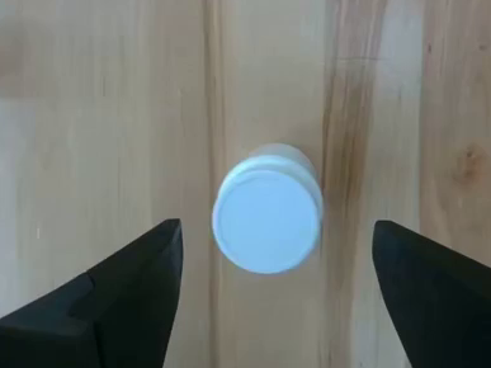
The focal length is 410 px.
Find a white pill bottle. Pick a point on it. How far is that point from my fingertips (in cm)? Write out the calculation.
Where the fingertips would meet: pixel (280, 238), depth ≈ 11.0 cm
White pill bottle: pixel (267, 216), depth ≈ 13.6 cm
Forward = object depth - fingertip depth = 13.6 - 11.0 = 2.6 cm
Right of the fingertips ≈ -0.2 cm
Down from the fingertips ≈ -0.2 cm
Total distance = sqrt(forward^2 + right^2 + down^2) = sqrt(2.6^2 + (-0.2)^2 + (-0.2)^2) = 2.6 cm
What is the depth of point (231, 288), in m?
0.22
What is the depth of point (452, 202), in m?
0.20
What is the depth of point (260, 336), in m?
0.22
